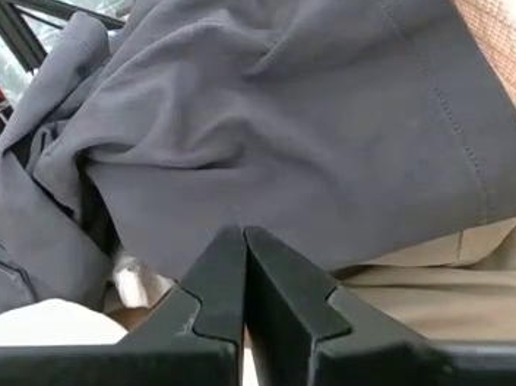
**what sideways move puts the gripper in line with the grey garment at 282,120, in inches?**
Something like 1.1 inches right.

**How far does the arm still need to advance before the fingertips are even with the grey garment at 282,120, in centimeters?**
12.9 centimeters forward.

